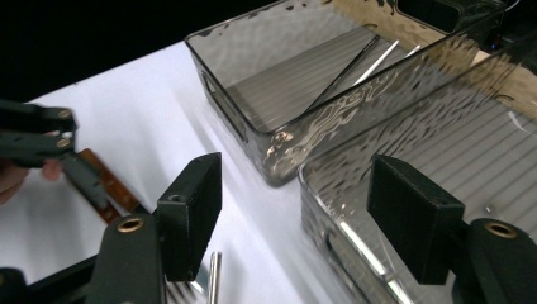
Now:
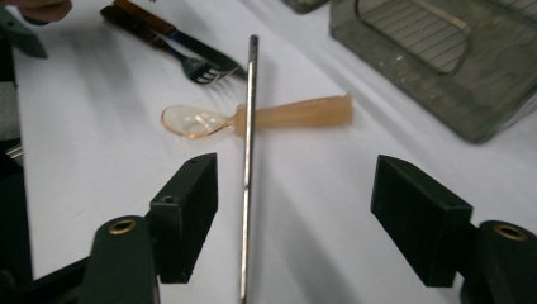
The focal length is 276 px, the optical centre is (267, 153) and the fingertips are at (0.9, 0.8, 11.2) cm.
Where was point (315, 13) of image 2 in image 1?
[288, 187]
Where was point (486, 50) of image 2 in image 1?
out of view
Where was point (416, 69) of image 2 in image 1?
out of view
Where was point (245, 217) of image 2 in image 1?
out of view
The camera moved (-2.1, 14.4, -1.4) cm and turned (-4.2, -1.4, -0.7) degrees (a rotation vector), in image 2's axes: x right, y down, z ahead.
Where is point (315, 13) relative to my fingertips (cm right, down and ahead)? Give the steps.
Match in image 1: (288, 187)
Lens distortion: small
Corrected for the turn = (288, 187) rotated by (4.2, 1.4, 0.7) degrees = (294, 167)
Parallax in y = 167 - 13 = 154 px
Pixels from centre = 167 - 153 = 14 px
Depth = (focal length * move down - pixels from centre * move ahead) / parallax = (276 * 14.4 - 14 * (-1.4)) / 154 = (3974.4 - (-19.6)) / 154 = 3994 / 154 = 25.9 cm
Right of the camera = (x - centre x) * depth / focal length = (315 - 267) * 25.9 / 276 = 4.5 cm
Down from the camera = (y - centre y) * depth / focal length = (13 - 153) * 25.9 / 276 = -13.1 cm
From the fingertips = (right, down, depth) - fingertips = (4.5, -13.1, 25.9) - (0.9, 0.8, 11.2) = (3.6, -13.9, 14.7) cm
Would the fingertips close on that exact spot? no
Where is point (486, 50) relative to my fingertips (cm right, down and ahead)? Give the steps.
Match in image 1: out of view, so can't triangulate
Estimated depth: about 13.1 cm
Right of the camera = (x - centre x) * depth / focal length = (486 - 267) * 13.1 / 276 = 10.4 cm
Down from the camera = (y - centre y) * depth / focal length = (50 - 153) * 13.1 / 276 = -4.9 cm
From the fingertips = (right, down, depth) - fingertips = (10.4, -4.9, 13.1) - (0.9, 0.8, 11.2) = (9.5, -5.7, 1.9) cm
Would the fingertips close on that exact spot? no
